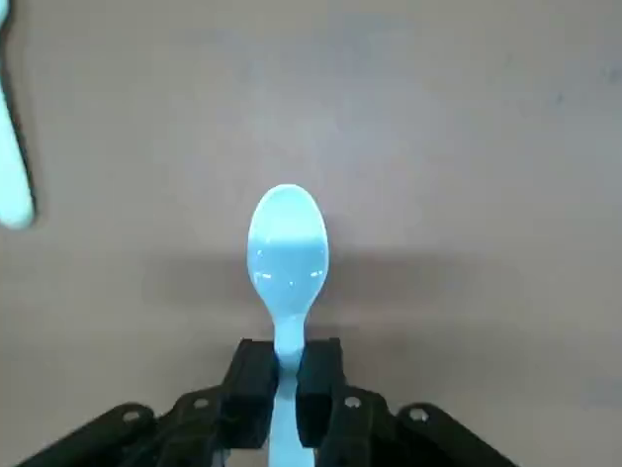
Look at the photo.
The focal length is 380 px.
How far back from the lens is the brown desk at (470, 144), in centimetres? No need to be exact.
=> Around 22 centimeters.
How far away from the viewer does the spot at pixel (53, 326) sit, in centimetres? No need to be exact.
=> It's 23 centimeters away.
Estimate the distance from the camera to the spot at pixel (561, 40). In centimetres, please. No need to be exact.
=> The camera is 21 centimeters from the spot at pixel (561, 40).
